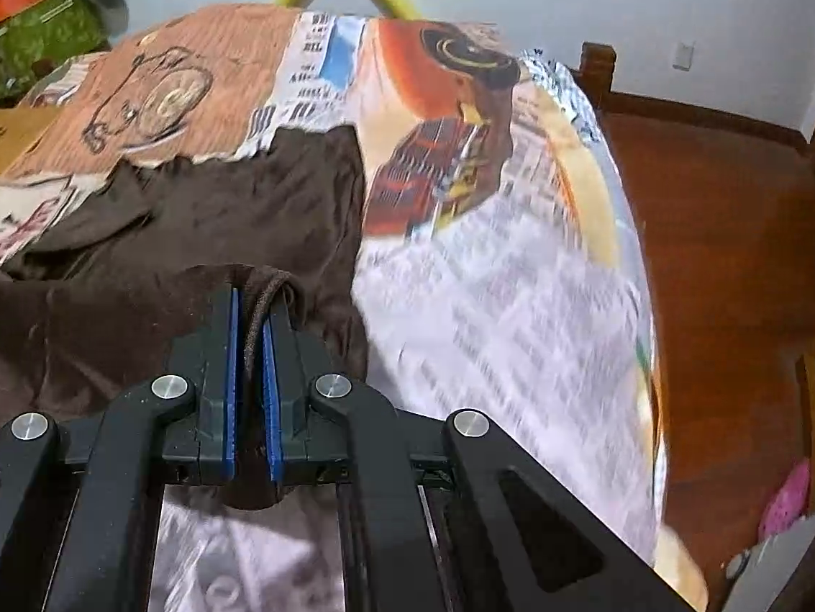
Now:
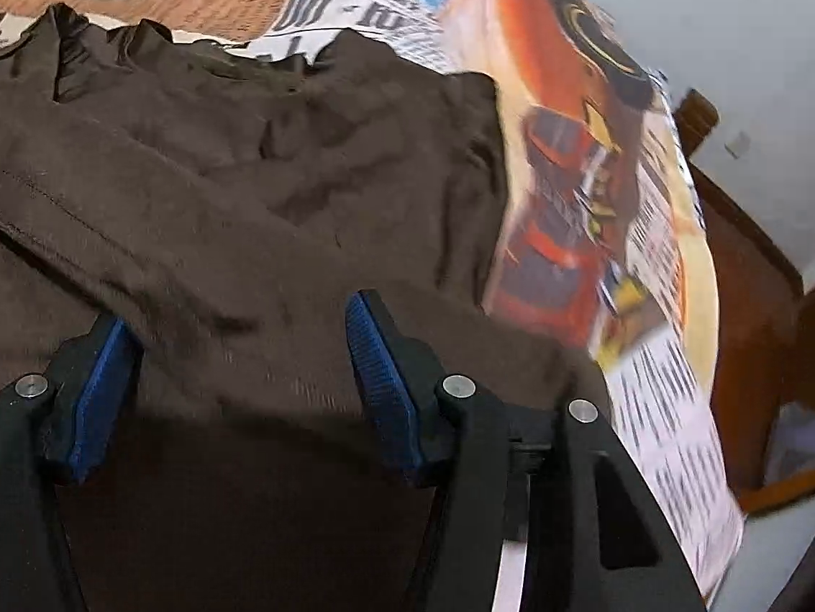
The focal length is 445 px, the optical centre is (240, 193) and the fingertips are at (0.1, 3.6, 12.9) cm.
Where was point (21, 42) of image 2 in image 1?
[107, 185]
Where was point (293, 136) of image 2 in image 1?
[265, 185]
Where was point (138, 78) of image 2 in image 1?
[184, 185]
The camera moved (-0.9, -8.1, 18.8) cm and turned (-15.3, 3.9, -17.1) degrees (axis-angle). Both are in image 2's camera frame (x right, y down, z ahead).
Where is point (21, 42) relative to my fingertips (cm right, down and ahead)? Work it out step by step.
Same point in image 1: (107, 185)
Lens distortion: too large to triangulate
Depth by eye ≈ 23.3 cm
Right of the camera ≈ -13.2 cm
Down from the camera ≈ -9.1 cm
From the fingertips = (right, down, depth) - fingertips = (-13.2, -9.1, 23.3) - (0.1, 3.6, 12.9) = (-13.3, -12.7, 10.4) cm
Would closing now pinch that exact spot? no
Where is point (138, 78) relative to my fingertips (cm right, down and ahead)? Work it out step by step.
Same point in image 1: (184, 185)
Lens distortion: too large to triangulate
Depth by eye ≈ 21.2 cm
Right of the camera ≈ -5.1 cm
Down from the camera ≈ -5.7 cm
From the fingertips = (right, down, depth) - fingertips = (-5.1, -5.7, 21.2) - (0.1, 3.6, 12.9) = (-5.2, -9.3, 8.3) cm
Would closing now pinch that exact spot? no
